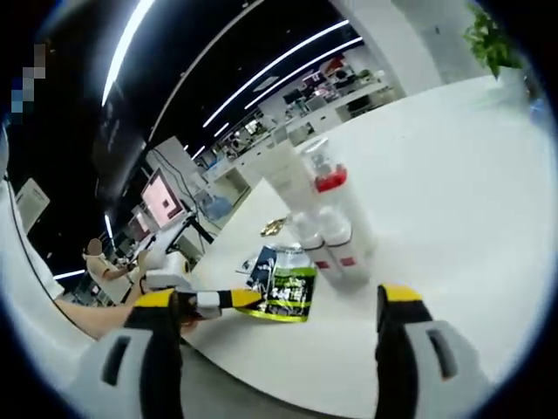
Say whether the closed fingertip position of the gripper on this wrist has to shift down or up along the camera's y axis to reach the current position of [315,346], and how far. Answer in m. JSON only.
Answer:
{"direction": "down", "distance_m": 0.107}

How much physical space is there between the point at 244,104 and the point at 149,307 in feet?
18.137

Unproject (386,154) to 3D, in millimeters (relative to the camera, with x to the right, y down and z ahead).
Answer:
(289, -144, 406)

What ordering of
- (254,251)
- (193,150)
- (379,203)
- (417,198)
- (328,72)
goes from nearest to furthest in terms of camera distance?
1. (417,198)
2. (379,203)
3. (254,251)
4. (328,72)
5. (193,150)

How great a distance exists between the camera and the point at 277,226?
464 mm

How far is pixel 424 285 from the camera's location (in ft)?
0.462

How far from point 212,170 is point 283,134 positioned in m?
2.116

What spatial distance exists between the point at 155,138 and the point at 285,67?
4003 millimetres

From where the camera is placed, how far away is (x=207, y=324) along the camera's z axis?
302 mm

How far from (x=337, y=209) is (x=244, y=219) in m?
0.511

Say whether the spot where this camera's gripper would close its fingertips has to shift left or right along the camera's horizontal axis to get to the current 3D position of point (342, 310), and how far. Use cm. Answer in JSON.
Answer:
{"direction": "right", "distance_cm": 6.8}

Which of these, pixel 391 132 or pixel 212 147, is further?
pixel 212 147

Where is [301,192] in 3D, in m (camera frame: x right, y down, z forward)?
(0.029, -0.020, 0.221)

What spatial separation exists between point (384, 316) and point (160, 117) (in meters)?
4.242

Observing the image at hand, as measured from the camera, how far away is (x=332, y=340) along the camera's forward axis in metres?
0.163

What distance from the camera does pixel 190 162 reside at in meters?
4.276

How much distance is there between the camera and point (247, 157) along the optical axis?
3.074m

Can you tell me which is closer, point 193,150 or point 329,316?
point 329,316

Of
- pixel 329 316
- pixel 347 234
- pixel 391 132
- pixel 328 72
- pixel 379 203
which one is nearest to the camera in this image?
pixel 347 234

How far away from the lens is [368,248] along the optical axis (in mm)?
227

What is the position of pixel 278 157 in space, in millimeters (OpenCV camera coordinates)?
(1, -59, 207)

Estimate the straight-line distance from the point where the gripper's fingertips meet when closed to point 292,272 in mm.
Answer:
161

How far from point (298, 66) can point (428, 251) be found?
5478 mm

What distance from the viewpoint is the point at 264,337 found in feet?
0.709

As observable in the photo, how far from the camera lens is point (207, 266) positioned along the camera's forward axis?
52.5cm

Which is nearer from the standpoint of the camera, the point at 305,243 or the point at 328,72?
the point at 305,243

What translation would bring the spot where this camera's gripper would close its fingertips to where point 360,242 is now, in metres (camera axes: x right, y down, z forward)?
(0.081, -0.018, 0.060)
